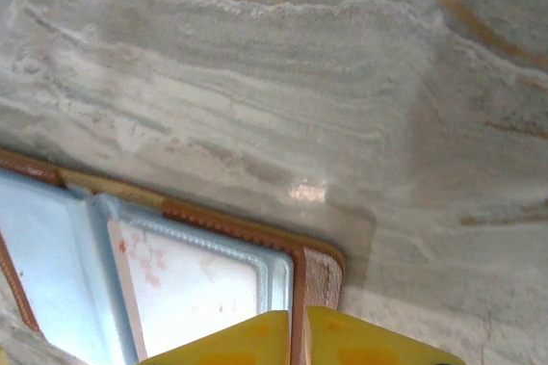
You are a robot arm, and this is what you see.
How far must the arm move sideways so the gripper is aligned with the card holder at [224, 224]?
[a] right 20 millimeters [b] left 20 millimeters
b
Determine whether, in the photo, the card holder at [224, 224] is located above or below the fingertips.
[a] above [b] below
a
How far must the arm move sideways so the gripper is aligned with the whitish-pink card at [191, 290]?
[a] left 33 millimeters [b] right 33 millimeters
a
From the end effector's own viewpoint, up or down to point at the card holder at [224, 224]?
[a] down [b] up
b
